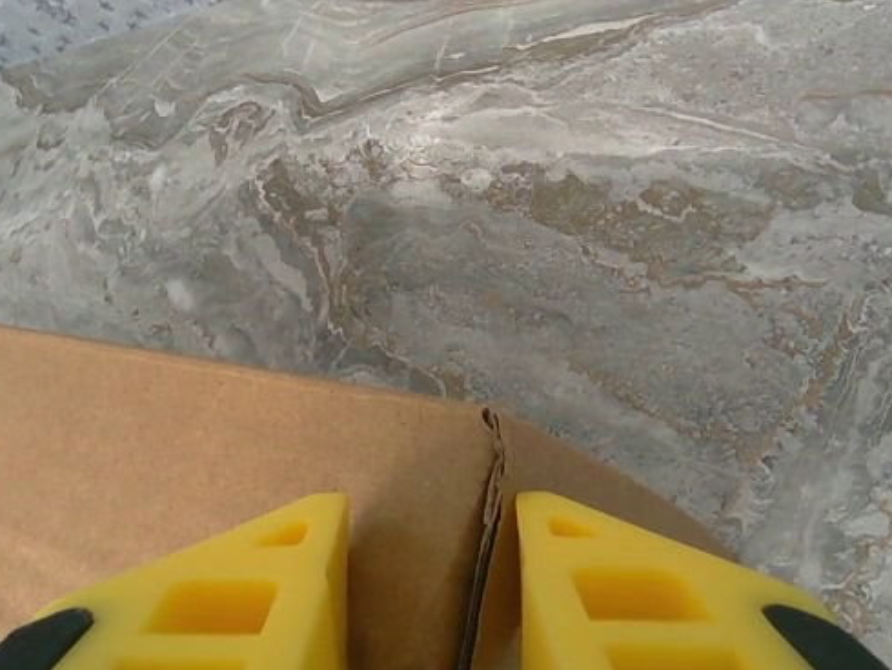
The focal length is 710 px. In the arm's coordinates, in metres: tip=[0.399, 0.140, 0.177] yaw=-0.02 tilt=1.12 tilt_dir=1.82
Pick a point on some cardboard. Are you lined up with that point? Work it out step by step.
Cardboard: at (108, 428)
Spot straight below the gripper: (437, 537)
Error right in the picture ≈ -0.078 m
Error up in the picture ≈ 0.032 m
Picture right, in the arm's axes = (cos(yaw), sin(yaw)) = (cos(-0.02), sin(-0.02)) = (1.000, -0.020)
Picture up, in the arm's axes = (-sin(yaw), cos(yaw)) = (0.020, 1.000)
Move = error right * picture right + error up * picture up = -0.078 * (1.000, -0.020) + 0.032 * (0.020, 1.000) = (-0.077, 0.034) m
New position = tip + move = (0.399, 0.140) + (-0.077, 0.034) = (0.322, 0.174) m
Distance to move = sqrt((-0.077)^2 + 0.034^2) = 0.084 m
Lined up (within 0.02 m)? 0.084 >= 0.02, so no
